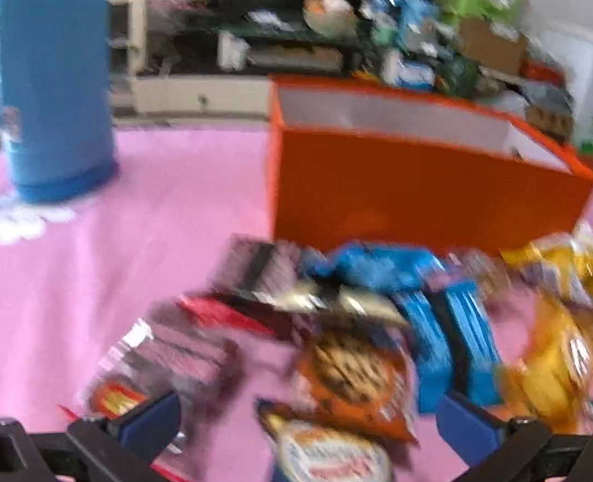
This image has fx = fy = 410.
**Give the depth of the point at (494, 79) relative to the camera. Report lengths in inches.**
around 62.9 inches

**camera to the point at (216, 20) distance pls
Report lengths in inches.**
around 61.5 inches

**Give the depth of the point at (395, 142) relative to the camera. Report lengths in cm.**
around 27.0 centimeters

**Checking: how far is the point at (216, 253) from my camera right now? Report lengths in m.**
around 0.313 meters

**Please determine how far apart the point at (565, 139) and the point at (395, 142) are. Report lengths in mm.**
around 1856 millimeters

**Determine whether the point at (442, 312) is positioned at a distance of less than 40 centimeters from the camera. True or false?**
true

